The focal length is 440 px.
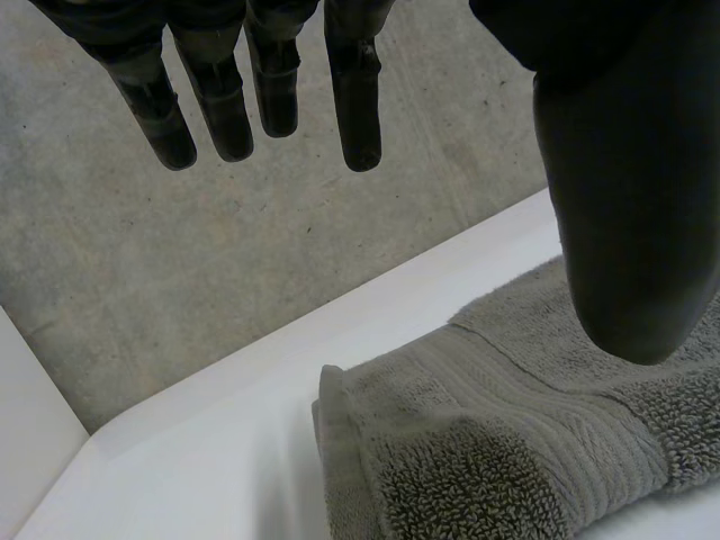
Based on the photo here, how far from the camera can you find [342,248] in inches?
23.62

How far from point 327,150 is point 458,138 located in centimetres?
18.9

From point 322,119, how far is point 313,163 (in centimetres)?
5.8

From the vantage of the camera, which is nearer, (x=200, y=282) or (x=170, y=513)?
(x=170, y=513)

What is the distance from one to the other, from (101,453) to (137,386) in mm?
125

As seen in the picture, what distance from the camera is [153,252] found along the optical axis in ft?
1.776

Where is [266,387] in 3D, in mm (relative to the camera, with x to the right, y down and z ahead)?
(-89, 107, 415)

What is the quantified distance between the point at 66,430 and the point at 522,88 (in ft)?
2.416

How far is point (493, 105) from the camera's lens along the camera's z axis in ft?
2.074

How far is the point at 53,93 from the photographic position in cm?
49.7

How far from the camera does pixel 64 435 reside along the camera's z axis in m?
0.481

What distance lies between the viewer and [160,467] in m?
0.349

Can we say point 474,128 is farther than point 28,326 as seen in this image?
Yes

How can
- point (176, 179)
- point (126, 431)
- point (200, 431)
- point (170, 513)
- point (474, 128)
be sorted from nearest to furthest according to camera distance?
point (170, 513) → point (200, 431) → point (126, 431) → point (176, 179) → point (474, 128)

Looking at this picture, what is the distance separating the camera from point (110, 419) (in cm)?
54.7

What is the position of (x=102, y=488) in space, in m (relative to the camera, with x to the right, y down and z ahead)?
(-0.212, 0.177, 0.359)

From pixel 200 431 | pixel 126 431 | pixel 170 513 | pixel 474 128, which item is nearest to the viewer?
pixel 170 513

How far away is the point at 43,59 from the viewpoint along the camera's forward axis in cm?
49.0

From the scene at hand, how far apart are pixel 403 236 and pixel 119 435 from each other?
1.369ft

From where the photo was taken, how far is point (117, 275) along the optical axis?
534mm

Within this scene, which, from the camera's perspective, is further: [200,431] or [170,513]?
[200,431]

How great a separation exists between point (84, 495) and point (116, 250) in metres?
0.278

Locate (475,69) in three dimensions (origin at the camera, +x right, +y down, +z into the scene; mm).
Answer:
(161, -289, 619)
